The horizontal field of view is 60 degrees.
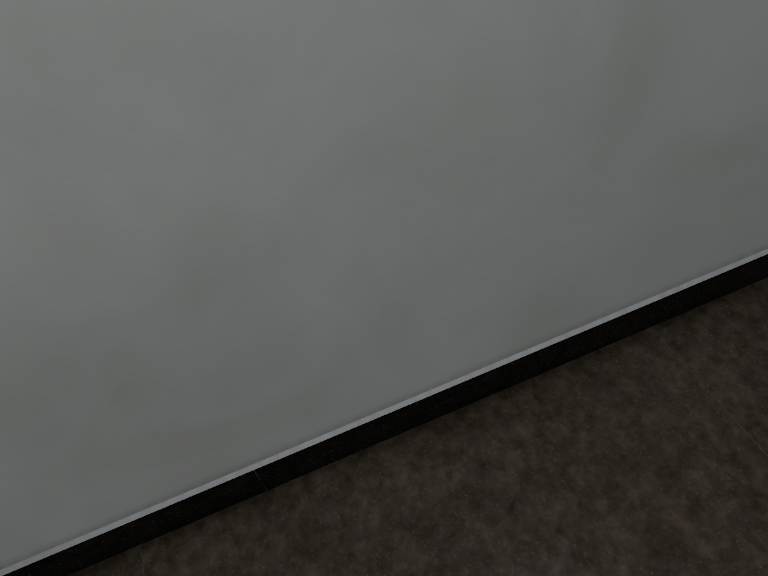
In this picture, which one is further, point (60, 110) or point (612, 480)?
point (612, 480)

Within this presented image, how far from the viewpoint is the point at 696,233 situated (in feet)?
4.407

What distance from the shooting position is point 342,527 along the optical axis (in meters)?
1.302

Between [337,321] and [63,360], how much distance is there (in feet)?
1.385

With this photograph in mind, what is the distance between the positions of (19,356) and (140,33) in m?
0.499

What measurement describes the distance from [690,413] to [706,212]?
0.410 m

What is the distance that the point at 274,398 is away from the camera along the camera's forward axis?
3.933 feet

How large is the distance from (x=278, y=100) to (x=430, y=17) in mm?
213

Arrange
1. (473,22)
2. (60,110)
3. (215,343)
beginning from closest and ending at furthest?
(60,110)
(473,22)
(215,343)

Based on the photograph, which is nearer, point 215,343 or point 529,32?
point 529,32

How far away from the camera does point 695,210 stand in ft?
4.226

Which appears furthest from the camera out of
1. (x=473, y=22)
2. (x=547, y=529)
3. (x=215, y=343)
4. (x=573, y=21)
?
(x=547, y=529)

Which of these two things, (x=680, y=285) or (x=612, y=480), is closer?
(x=612, y=480)

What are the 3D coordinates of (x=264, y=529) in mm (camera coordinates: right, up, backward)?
(-239, -484, -1323)

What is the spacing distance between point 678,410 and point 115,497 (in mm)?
1123

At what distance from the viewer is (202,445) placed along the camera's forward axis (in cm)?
121.4

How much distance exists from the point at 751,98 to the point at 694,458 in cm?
67.8

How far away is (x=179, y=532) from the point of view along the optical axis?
1344 mm

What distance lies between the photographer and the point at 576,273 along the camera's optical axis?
1283mm

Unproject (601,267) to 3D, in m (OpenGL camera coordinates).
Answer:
(0.428, 0.040, -1.300)

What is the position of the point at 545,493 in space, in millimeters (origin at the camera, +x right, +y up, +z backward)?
(315, -401, -1289)

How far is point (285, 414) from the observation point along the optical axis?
1243 millimetres

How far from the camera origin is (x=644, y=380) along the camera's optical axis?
1.423m
